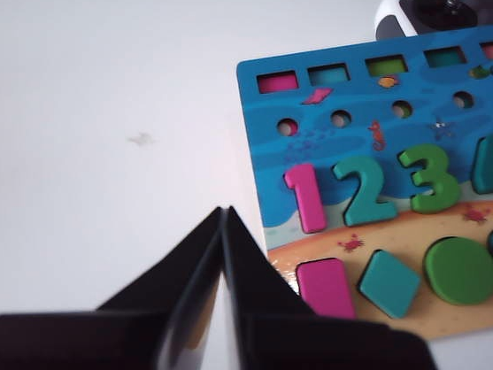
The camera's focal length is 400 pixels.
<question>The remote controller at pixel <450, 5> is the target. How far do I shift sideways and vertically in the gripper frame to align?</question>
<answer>15.5 cm to the right, 4.5 cm up.</answer>
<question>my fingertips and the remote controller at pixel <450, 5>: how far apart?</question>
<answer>27.7 cm.</answer>
